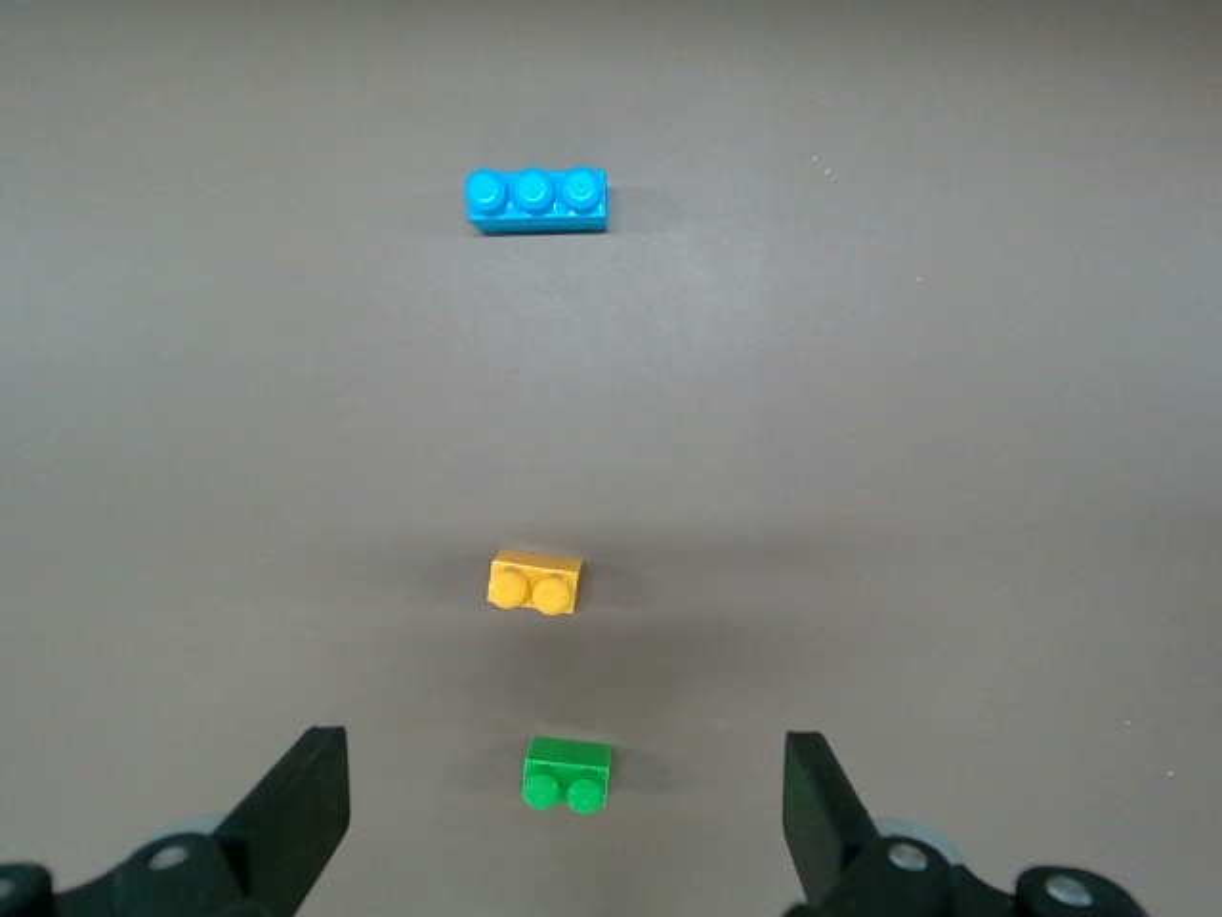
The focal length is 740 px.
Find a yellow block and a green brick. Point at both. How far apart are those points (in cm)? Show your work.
Yellow block: at (527, 581), depth ≈ 52.4 cm
Green brick: at (566, 768), depth ≈ 54.4 cm
Offset across the image ≈ 14.4 cm
Depth offset = 54.4 - 52.4 = 2.0 cm
Total distance = √(offset across the image² + depth offset²) = √(14.4² + 2.0²) = 14.5 cm
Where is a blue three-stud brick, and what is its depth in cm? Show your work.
Location: (531, 199)
Edge pixels: (468, 203), (608, 198)
Size in the image = √((608 - 468)² + (203 - 198)²) = 140 px
True size ≈ 9.3 cm
Distance = focal length · true size / size in the image = 740 · 9.3 / 140 = 49.2 cm
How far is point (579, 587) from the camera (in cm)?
56.5
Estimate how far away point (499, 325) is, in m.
0.544
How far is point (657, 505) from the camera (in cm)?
55.7
